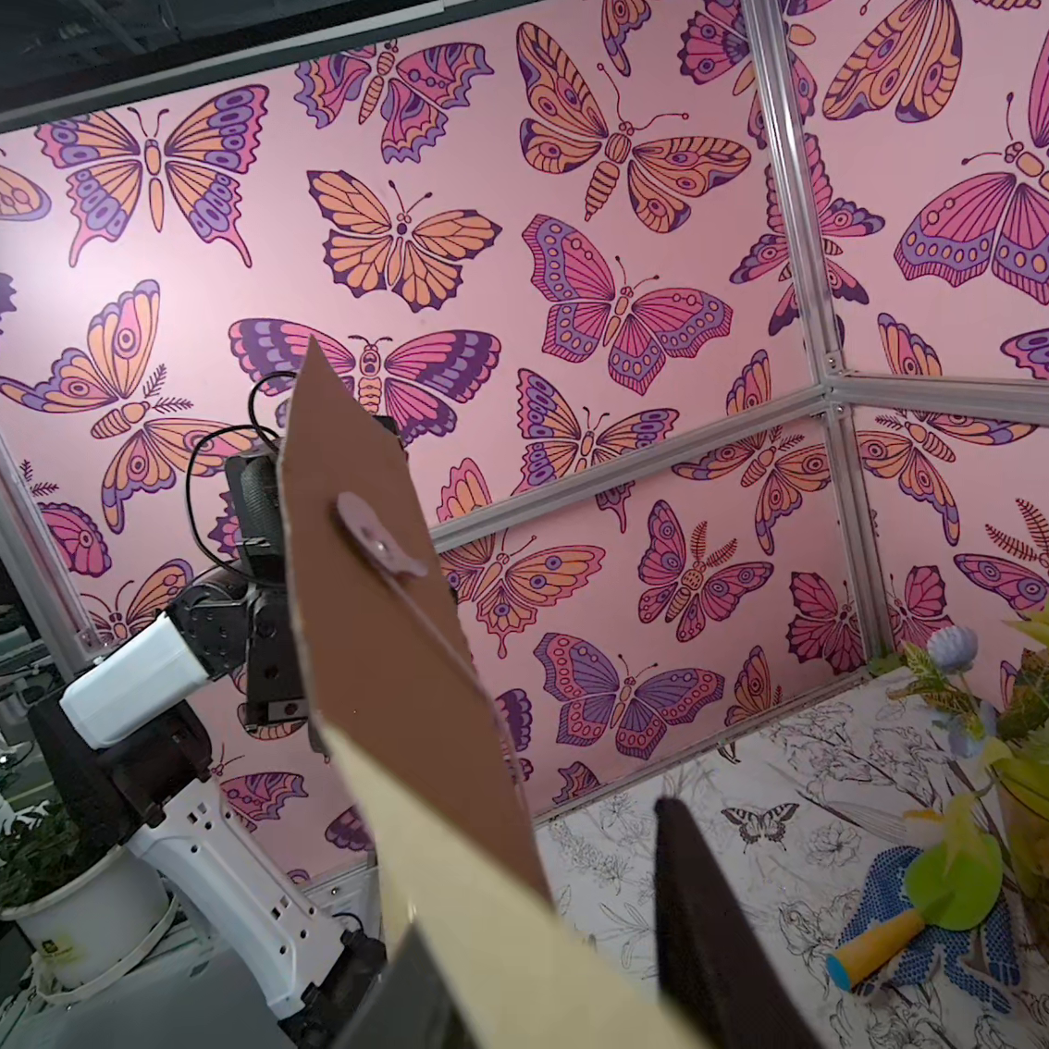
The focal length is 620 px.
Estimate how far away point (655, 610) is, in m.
0.91
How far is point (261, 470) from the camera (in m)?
0.36
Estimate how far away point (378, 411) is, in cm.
78.9
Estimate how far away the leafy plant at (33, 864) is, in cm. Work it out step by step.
True size ≈ 9.3 cm
Endpoints: (7, 830), (53, 891)
Size in pixels = √((53 − 7)² + (891 − 830)²) = 76 px
Distance = focal length × true size / size in pixels = 620 × 9.3 / 76 = 75.9 cm
